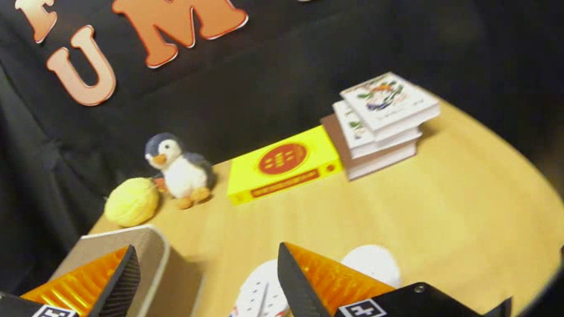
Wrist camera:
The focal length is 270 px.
### Work out whether the spot at column 104, row 173 or the spot at column 284, row 77 is the more distant one.
spot at column 104, row 173

### Is the spot at column 148, row 311 further back in the scene than the spot at column 21, row 157?
no

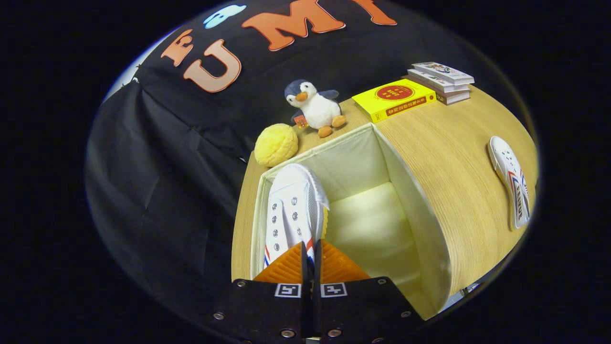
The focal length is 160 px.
### Work out whether the spot at column 210, row 82 or the spot at column 394, row 260 is the more distant one.
spot at column 210, row 82

### Is the spot at column 249, row 176 further back in the scene than the spot at column 223, row 157?
no

